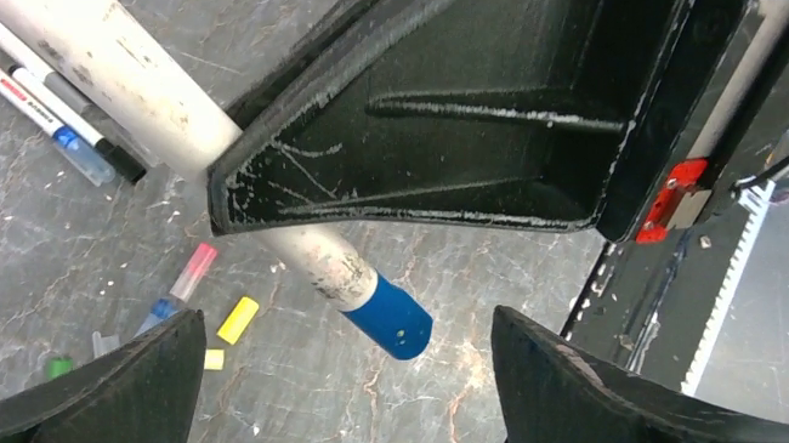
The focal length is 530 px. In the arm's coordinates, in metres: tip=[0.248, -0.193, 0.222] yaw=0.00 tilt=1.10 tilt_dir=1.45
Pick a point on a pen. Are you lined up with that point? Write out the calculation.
Pen: pixel (78, 153)
Where the gripper would land if lowered vertically: (346, 318)
Error right in the image ~ -0.128 m
Error up in the image ~ 0.117 m
Image right, in the arm's axes = (cos(yaw), sin(yaw)) = (cos(0.00), sin(0.00)) = (1.000, 0.000)
Image up, in the arm's axes = (-sin(yaw), cos(yaw)) = (0.000, 1.000)
Move = error right * image right + error up * image up = -0.128 * (1.000, 0.000) + 0.117 * (0.000, 1.000) = (-0.128, 0.117) m
Goal = tip + move = (0.248, -0.193) + (-0.128, 0.117) = (0.120, -0.076) m
Distance to move = sqrt((-0.128)**2 + 0.117**2) = 0.173 m
Lined up (within 0.02 m)? 0.173 >= 0.02, so no
